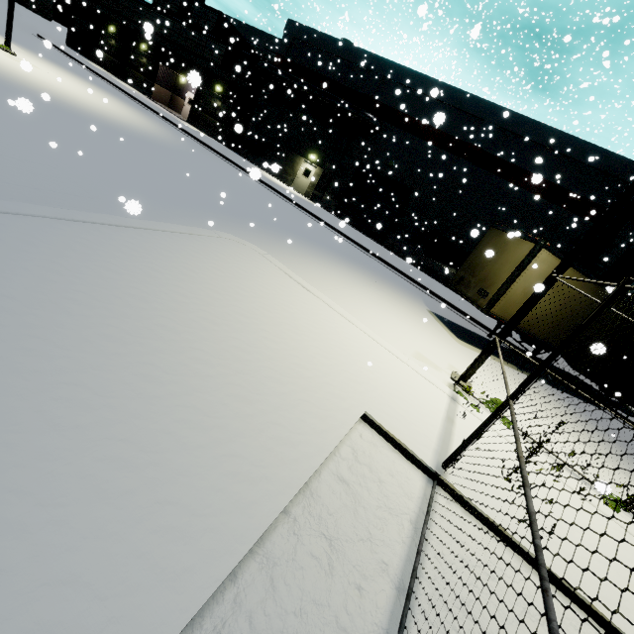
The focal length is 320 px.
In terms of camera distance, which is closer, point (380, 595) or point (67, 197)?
point (380, 595)

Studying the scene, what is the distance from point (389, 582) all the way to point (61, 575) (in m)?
2.39

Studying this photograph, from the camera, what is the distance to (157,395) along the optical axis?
2936 mm

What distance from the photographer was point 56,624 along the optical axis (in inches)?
60.9

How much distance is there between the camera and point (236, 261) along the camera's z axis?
669 cm

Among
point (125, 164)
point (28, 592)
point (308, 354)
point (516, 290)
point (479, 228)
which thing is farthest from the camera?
point (479, 228)

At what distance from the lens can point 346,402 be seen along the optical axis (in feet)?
14.2

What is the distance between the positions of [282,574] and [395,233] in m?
24.2

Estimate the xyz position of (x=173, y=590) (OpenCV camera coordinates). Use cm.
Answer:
(-84, 160, 185)

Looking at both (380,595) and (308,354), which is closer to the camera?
(380,595)

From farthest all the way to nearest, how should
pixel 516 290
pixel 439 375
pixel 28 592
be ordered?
pixel 516 290 → pixel 439 375 → pixel 28 592

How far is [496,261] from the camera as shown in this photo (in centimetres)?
1120

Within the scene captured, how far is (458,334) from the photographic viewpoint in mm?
12625

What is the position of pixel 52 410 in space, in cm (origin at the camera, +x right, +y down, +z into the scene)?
(-197, 70, 236)

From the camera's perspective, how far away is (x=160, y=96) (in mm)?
34281

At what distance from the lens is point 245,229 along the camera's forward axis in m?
10.1

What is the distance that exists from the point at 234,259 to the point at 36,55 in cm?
2511

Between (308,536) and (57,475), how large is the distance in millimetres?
1904

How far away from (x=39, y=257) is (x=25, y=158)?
4.63 meters

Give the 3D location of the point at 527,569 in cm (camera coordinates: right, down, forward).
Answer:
(240, 288, 362)

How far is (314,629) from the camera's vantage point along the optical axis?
2160mm

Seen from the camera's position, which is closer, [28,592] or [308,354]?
[28,592]

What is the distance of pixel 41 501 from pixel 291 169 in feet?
95.8
